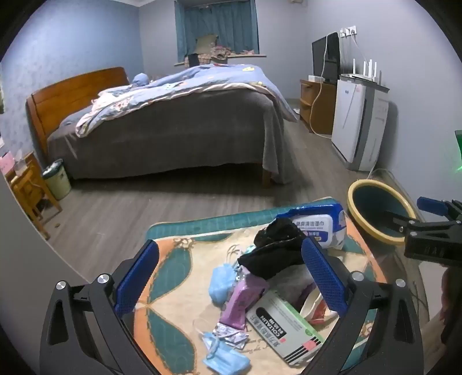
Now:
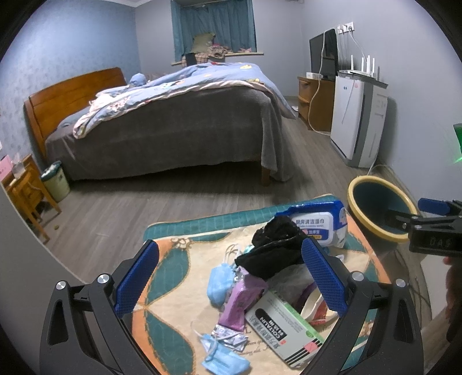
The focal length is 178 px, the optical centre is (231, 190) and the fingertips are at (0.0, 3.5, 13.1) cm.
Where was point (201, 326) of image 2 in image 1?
[202, 324]
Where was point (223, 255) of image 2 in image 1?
[224, 255]
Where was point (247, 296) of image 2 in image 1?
[248, 295]
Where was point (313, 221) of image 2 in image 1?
[313, 223]
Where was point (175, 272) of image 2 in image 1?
[177, 271]
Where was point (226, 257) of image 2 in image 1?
[228, 257]
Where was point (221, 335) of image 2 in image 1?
[222, 333]
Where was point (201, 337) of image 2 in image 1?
[203, 335]
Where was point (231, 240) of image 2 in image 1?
[232, 240]
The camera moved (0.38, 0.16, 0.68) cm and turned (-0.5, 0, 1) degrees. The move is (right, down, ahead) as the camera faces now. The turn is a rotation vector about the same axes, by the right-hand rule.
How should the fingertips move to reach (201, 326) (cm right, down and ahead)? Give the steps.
Same point in image 1: (202, 324)
Lens distortion: too large to triangulate
Depth ≈ 23.3 cm
Right of the camera ≈ -5.1 cm
Down from the camera ≈ 22.9 cm
Offset = (right, down, depth) − fingertips = (-5.1, 22.9, 23.3) − (0.0, 3.5, 13.1) = (-5.1, 19.4, 10.2) cm
Would the fingertips close on that exact spot? no
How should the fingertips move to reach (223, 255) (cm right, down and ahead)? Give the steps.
Same point in image 1: (224, 255)
Lens distortion: small
With the camera's turn undone = (224, 255) rotated by (0.5, 0, -1) degrees = (225, 253)
Shift in x = 225 − 223 = 2 px, too small to triangulate
Depth ≈ 34.8 cm
Right of the camera ≈ -1.7 cm
Down from the camera ≈ 13.2 cm
Offset = (right, down, depth) − fingertips = (-1.7, 13.2, 34.8) − (0.0, 3.5, 13.1) = (-1.7, 9.7, 21.7) cm
Would the fingertips close on that exact spot? no
